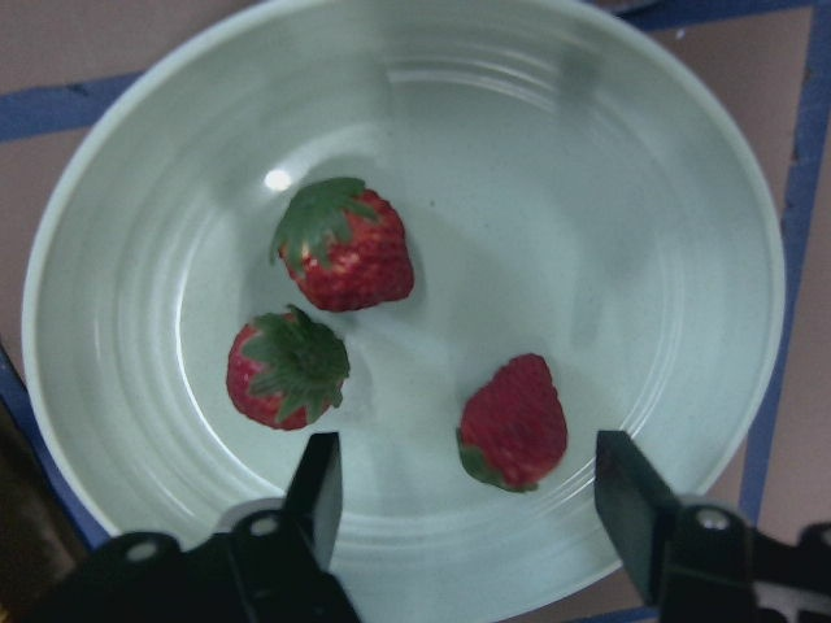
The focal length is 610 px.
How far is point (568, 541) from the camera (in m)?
0.21
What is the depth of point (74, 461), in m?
0.16
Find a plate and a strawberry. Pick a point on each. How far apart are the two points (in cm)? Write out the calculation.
Plate: at (578, 194), depth ≈ 15.8 cm
Strawberry: at (339, 240), depth ≈ 13.4 cm
Offset in the image plane ≈ 6.1 cm
Depth offset = 15.8 − 13.4 = 2.4 cm
Distance = √(offset in the image plane² + depth offset²) = √(6.1² + 2.4²) = 6.6 cm
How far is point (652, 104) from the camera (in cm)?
13.8
